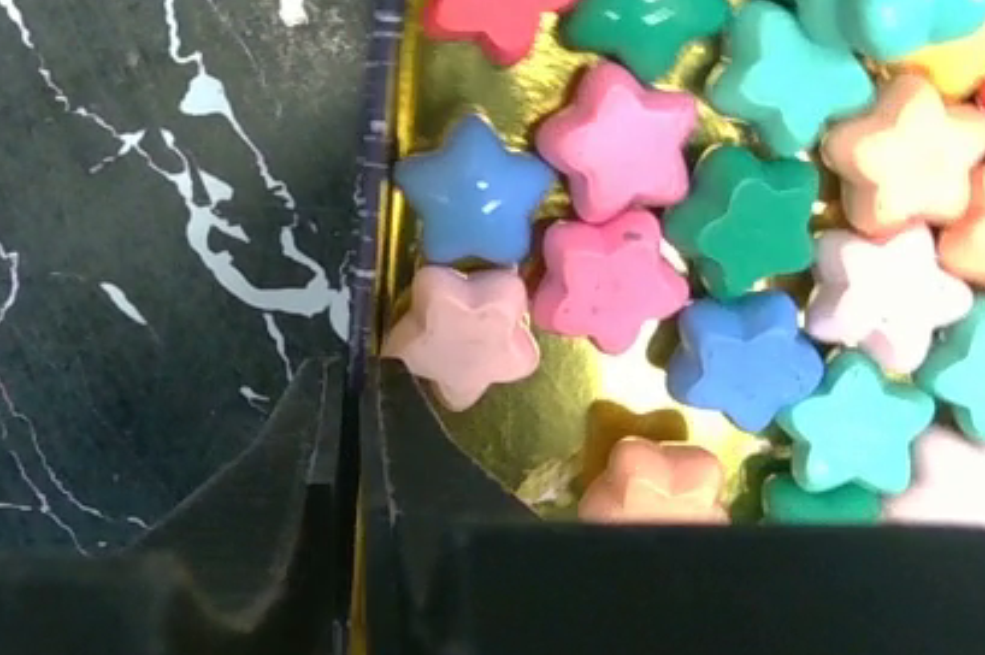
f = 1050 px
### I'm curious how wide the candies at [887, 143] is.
About 0.9 inches

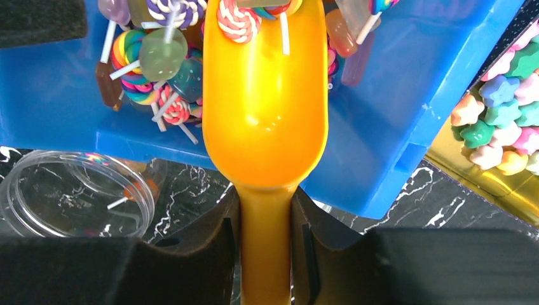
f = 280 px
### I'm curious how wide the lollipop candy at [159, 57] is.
About 0.9 inches

